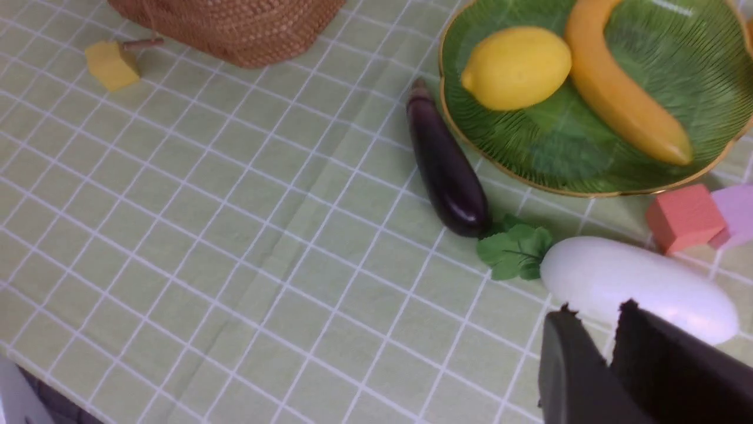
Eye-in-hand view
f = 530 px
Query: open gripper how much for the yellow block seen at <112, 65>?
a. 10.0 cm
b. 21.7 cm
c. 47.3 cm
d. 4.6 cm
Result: d. 4.6 cm
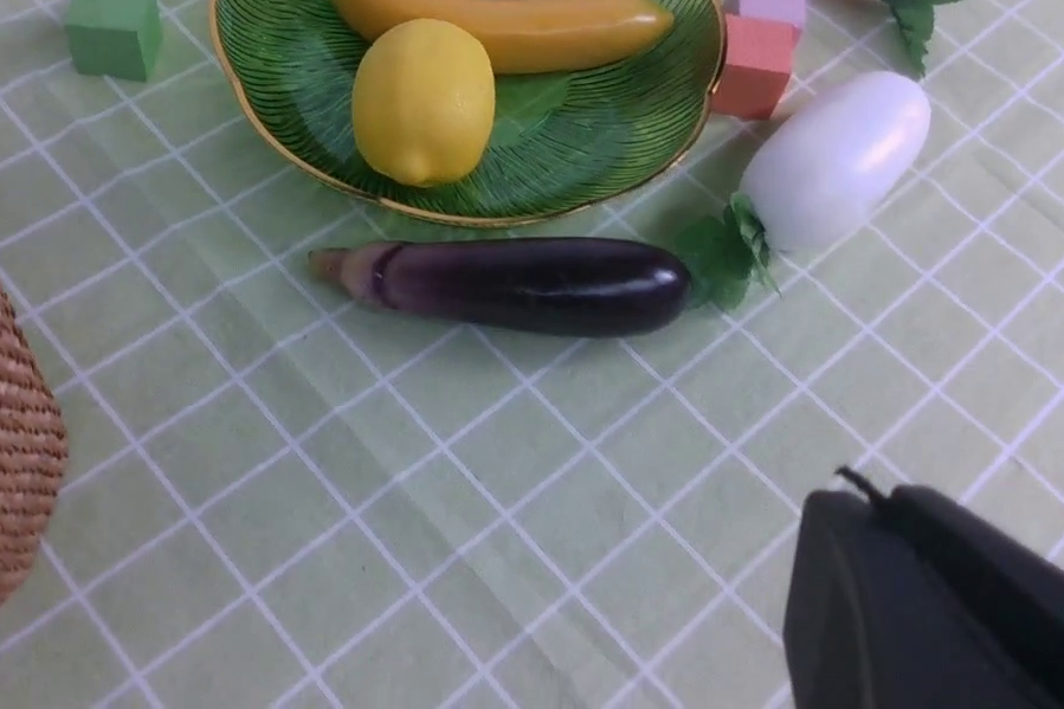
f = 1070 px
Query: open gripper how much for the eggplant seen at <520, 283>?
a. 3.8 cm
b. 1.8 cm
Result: a. 3.8 cm
